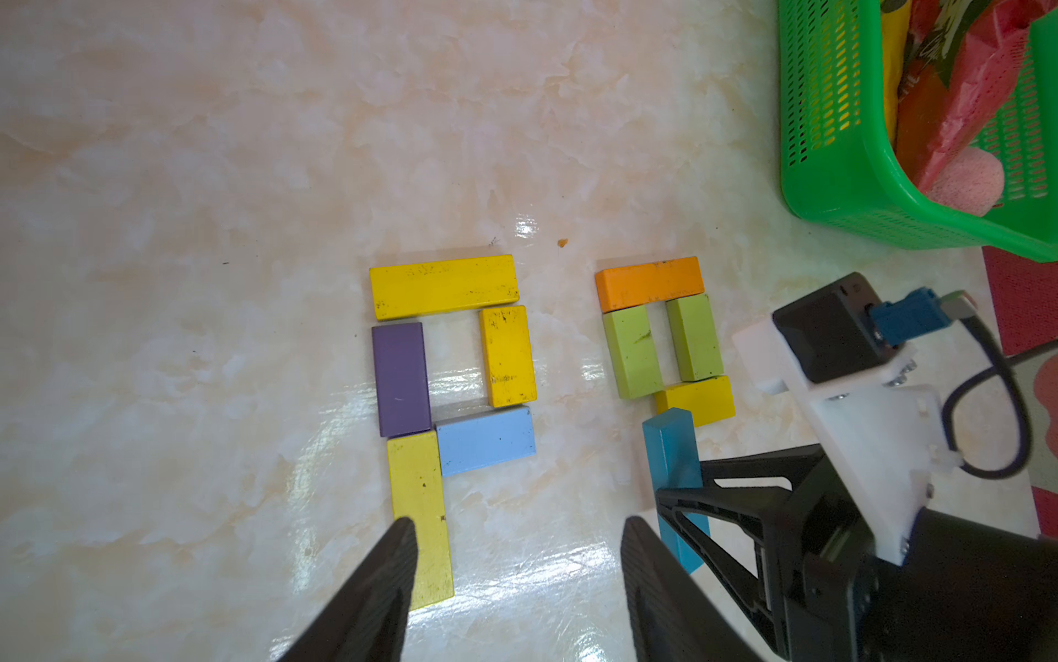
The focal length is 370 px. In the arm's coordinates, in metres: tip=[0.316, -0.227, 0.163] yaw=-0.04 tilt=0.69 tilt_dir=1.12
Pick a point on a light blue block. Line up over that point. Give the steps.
Light blue block: pixel (482, 439)
Where the gripper would land: (455, 450)
Offset right in the image ≈ 0.017 m
Offset up in the image ≈ 0.005 m
Image right, in the arm's axes = (cos(yaw), sin(yaw)) = (cos(-0.04), sin(-0.04)) = (0.999, -0.040)
Image up, in the arm's axes = (-sin(yaw), cos(yaw)) = (0.040, 0.999)
Move = offset right × image right + offset up × image up = 0.017 × (0.999, -0.040) + 0.005 × (0.040, 0.999) = (0.017, 0.004) m
Target = tip + move = (0.316, -0.227) + (0.017, 0.004) = (0.333, -0.223) m
Distance to move = √(0.017² + 0.004²) = 0.017 m
Lined up already (within 0.02 m)? 0.017 < 0.02, so yes
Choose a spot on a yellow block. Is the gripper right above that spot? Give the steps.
Yellow block: pixel (427, 288)
Where the gripper would land: (455, 450)
Offset right in the image ≈ -0.019 m
Offset up in the image ≈ 0.091 m
Image right, in the arm's axes = (cos(yaw), sin(yaw)) = (cos(-0.04), sin(-0.04)) = (0.999, -0.040)
Image up, in the arm's axes = (-sin(yaw), cos(yaw)) = (0.040, 0.999)
Move = offset right × image right + offset up × image up = -0.019 × (0.999, -0.040) + 0.091 × (0.040, 0.999) = (-0.015, 0.092) m
Target = tip + move = (0.316, -0.227) + (-0.015, 0.092) = (0.301, -0.135) m
Distance to move = √((-0.015)² + 0.092²) = 0.093 m
Lined up (within 0.02 m)? 0.093 ≥ 0.02, so no
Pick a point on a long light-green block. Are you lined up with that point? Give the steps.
Long light-green block: pixel (633, 354)
Where the gripper would land: (455, 450)
Offset right in the image ≈ 0.127 m
Offset up in the image ≈ 0.055 m
Image right, in the arm's axes = (cos(yaw), sin(yaw)) = (cos(-0.04), sin(-0.04)) = (0.999, -0.040)
Image up, in the arm's axes = (-sin(yaw), cos(yaw)) = (0.040, 0.999)
Move = offset right × image right + offset up × image up = 0.127 × (0.999, -0.040) + 0.055 × (0.040, 0.999) = (0.129, 0.050) m
Target = tip + move = (0.316, -0.227) + (0.129, 0.050) = (0.445, -0.177) m
Distance to move = √(0.129² + 0.050²) = 0.138 m
Lined up (within 0.02 m)? 0.138 ≥ 0.02, so no
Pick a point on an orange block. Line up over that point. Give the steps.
Orange block: pixel (659, 281)
Where the gripper would land: (455, 450)
Offset right in the image ≈ 0.151 m
Offset up in the image ≈ 0.107 m
Image right, in the arm's axes = (cos(yaw), sin(yaw)) = (cos(-0.04), sin(-0.04)) = (0.999, -0.040)
Image up, in the arm's axes = (-sin(yaw), cos(yaw)) = (0.040, 0.999)
Move = offset right × image right + offset up × image up = 0.151 × (0.999, -0.040) + 0.107 × (0.040, 0.999) = (0.155, 0.101) m
Target = tip + move = (0.316, -0.227) + (0.155, 0.101) = (0.471, -0.126) m
Distance to move = √(0.155² + 0.101²) = 0.185 m
Lined up already (within 0.02 m)? 0.185 ≥ 0.02, so no
